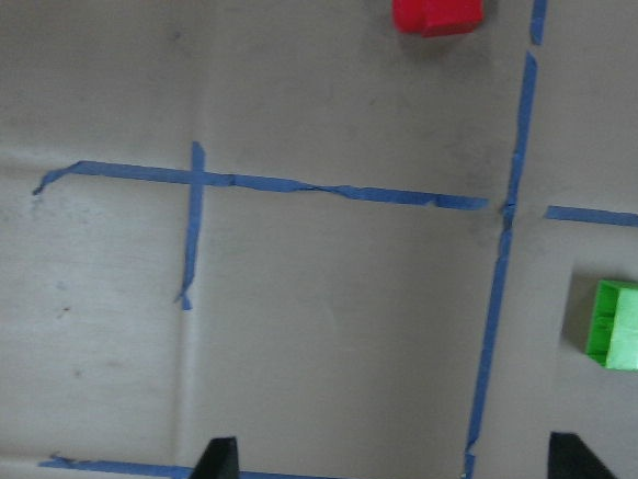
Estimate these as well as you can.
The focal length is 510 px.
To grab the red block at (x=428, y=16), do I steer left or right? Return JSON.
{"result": "right"}
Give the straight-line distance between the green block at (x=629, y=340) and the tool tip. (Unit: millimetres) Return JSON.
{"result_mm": 290}
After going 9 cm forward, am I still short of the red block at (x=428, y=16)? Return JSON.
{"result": true}
